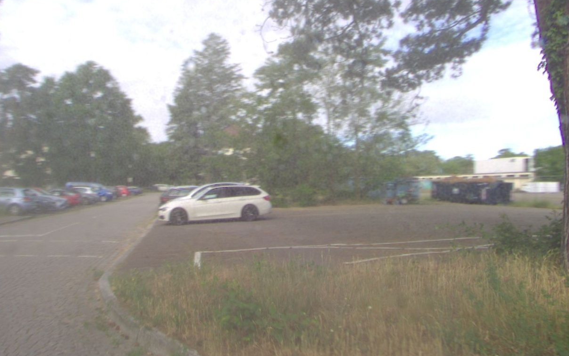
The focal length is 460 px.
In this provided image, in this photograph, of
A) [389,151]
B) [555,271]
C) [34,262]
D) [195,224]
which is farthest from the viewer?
[389,151]

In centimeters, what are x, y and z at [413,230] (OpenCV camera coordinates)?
(366, 144, 1369)

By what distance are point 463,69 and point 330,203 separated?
17127 millimetres

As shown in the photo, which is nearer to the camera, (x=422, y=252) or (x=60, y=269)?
(x=60, y=269)

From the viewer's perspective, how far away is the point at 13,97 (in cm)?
6530

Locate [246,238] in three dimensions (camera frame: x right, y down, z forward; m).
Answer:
(-1.03, 1.58, 12.42)

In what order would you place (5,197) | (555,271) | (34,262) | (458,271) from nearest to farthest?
1. (555,271)
2. (458,271)
3. (34,262)
4. (5,197)

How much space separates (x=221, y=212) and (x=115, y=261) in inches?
340

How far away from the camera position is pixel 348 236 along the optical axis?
12645 millimetres

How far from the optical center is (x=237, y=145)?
26096 mm

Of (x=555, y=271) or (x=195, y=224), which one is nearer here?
(x=555, y=271)

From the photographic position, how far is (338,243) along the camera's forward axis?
11.3 meters

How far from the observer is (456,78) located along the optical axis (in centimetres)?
1247

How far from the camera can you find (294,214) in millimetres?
21297

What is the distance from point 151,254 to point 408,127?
70.3 feet

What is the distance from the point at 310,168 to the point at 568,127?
74.7ft

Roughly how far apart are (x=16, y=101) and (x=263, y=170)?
5668cm

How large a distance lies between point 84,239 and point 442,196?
103ft

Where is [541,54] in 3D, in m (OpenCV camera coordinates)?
(3.27, -1.53, 6.28)

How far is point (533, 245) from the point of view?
25.1 ft

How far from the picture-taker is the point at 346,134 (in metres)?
31.2

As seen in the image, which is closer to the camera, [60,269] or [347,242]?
[60,269]

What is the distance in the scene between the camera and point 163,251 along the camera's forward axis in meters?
10.5
